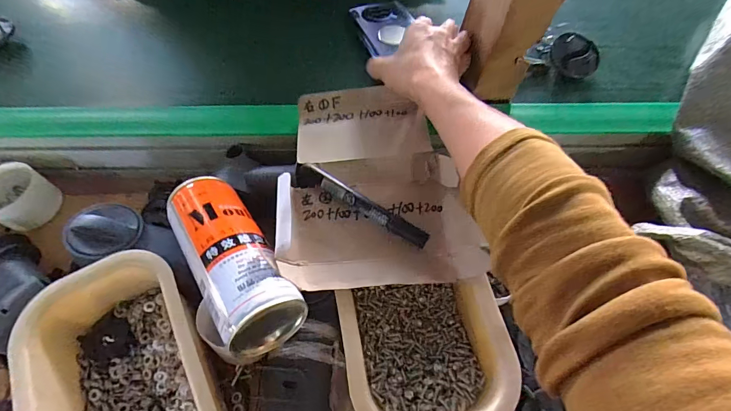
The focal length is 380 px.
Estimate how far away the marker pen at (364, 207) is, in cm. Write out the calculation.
Opposite edges: (295, 170), (429, 238)
Real size across the line of sight ~ 13.5 cm
Apparent size = sqrt((429 - 295)**2 + (238 - 170)**2) = 150 px
Distance from the camera = focal length * real size / apparent size = 380 * 13.5 / 150 = 34.2 cm
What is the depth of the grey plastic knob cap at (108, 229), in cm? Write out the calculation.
Opposite edges: (64, 245), (141, 216)
Real size across the line of sight ~ 8.0 cm
Apparent size = sqrt((141 - 64)**2 + (245 - 216)**2) = 82 px
Distance from the camera = focal length * real size / apparent size = 380 * 8.0 / 82 = 37.1 cm
